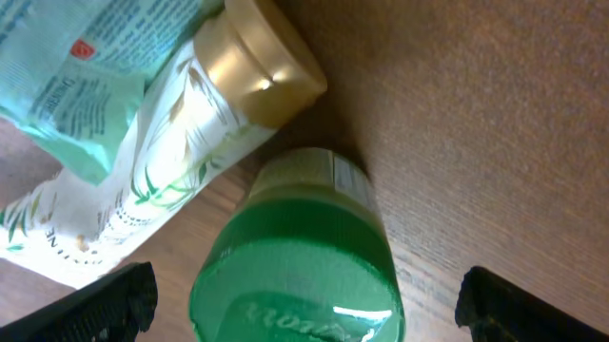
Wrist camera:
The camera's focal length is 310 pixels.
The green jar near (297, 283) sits 7 millimeters from the gripper's fingertips.
